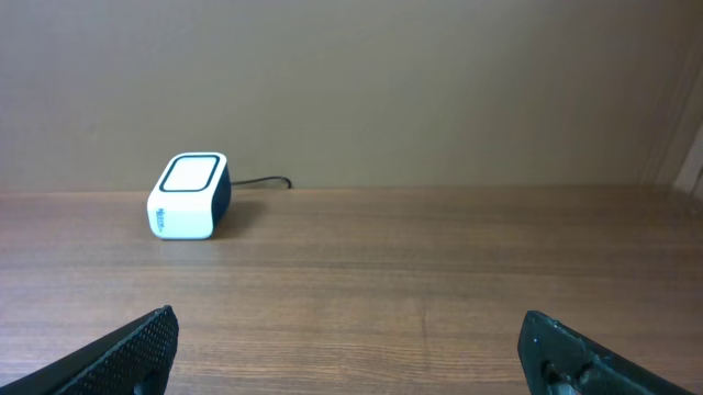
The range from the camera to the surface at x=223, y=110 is 58.4 centimetres.
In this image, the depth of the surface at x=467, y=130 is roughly 58.7 centimetres.
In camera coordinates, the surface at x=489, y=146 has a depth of 59.8 centimetres.
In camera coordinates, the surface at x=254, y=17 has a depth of 52.1 centimetres.
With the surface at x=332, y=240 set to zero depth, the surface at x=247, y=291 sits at -8.7 centimetres.
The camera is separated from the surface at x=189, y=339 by 33.1 centimetres.
